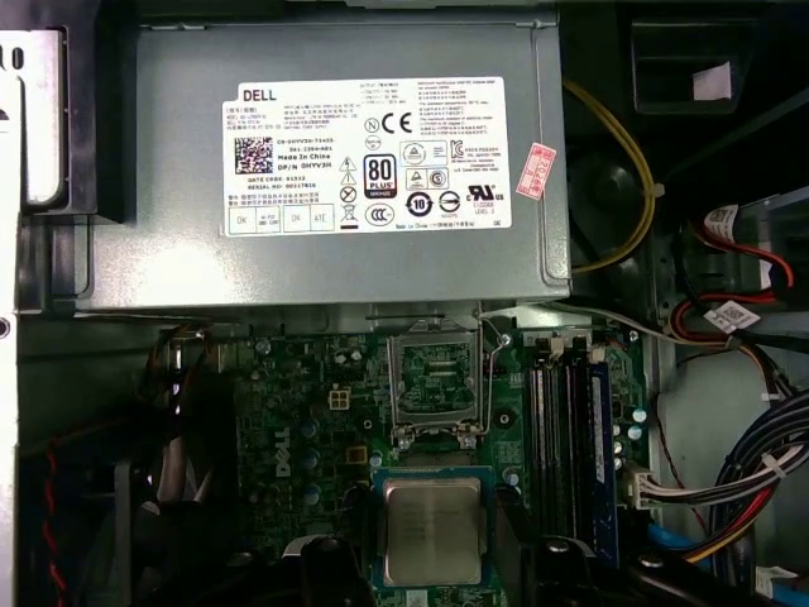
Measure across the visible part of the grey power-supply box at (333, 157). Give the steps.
Real size ≈ 11.6 cm
Edge pixels: (136, 162), (563, 153)
Size in pixels = sqrt((563 - 136)^2 + (162 - 153)^2) = 427 px
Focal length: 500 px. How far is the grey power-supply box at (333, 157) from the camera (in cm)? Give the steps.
Distance = focal length * real size / size in pixels = 500 * 11.6 / 427 = 13.6 cm
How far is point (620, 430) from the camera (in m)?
0.27
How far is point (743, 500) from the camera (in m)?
0.23
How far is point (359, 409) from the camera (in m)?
0.27
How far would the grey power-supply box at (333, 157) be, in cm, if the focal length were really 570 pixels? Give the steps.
Distance = focal length * real size / size in pixels = 570 * 11.6 / 427 = 15.5 cm
